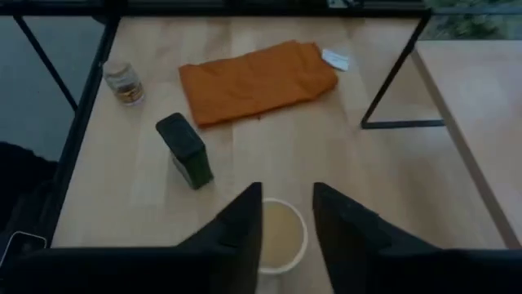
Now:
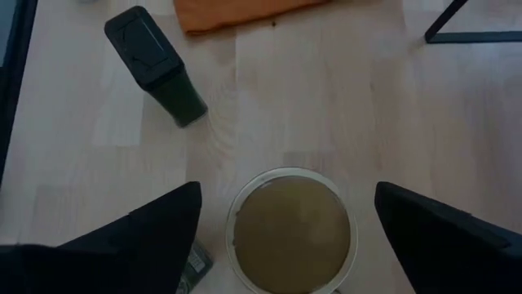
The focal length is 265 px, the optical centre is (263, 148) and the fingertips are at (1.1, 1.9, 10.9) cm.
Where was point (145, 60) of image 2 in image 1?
[181, 144]
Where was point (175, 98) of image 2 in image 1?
[196, 168]
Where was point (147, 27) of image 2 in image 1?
[183, 125]
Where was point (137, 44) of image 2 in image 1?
[177, 135]
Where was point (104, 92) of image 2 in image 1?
[138, 166]
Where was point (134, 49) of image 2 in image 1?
[175, 137]
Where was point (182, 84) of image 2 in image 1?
[202, 159]
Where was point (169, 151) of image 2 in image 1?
[185, 207]
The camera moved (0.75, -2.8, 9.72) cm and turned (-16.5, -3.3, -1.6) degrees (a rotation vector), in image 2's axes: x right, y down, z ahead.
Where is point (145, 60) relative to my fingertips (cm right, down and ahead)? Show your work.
Same point in image 1: (181, 144)
Lens distortion: small
With the camera's turn undone = (181, 144) rotated by (16.5, 3.3, 1.6) degrees = (195, 64)
Shift in x = 195 - 145 = 50 px
Pixels from centre = 195 - 263 = -68 px
Depth = (focal length * move right - pixels from centre * move ahead) / shift = (265 * 0.75 - (-68) * 9.72) / 50 = (198.75 - (-660.96)) / 50 = 859.71 / 50 = 17.2 cm
Right of the camera = (x - centre x) * depth / focal length = (145 - 263) * 17.2 / 265 = -7.7 cm
Down from the camera = (y - centre y) * depth / focal length = (60 - 148) * 17.2 / 265 = -5.7 cm
Offset = (right, down, depth) - fingertips = (-7.7, -5.7, 17.2) - (1.1, 1.9, 10.9) = (-8.8, -7.6, 6.3) cm
Between the fingers? no
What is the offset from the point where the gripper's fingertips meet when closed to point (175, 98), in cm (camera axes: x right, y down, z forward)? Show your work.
Same point in image 1: (196, 168)
Lens distortion: small
With the camera's turn undone = (196, 168) rotated by (16.5, 3.3, 1.6) degrees = (211, 89)
Shift in x = 211 - 175 = 36 px
Pixels from centre = 211 - 263 = -52 px
Depth = (focal length * move right - pixels from centre * move ahead) / shift = (265 * 0.75 - (-52) * 9.72) / 36 = (198.75 - (-505.44)) / 36 = 704.19 / 36 = 19.6 cm
Right of the camera = (x - centre x) * depth / focal length = (175 - 263) * 19.6 / 265 = -6.5 cm
Down from the camera = (y - centre y) * depth / focal length = (98 - 148) * 19.6 / 265 = -3.7 cm
Offset = (right, down, depth) - fingertips = (-6.5, -3.7, 19.6) - (1.1, 1.9, 10.9) = (-7.6, -5.6, 8.7) cm
Between the fingers? no
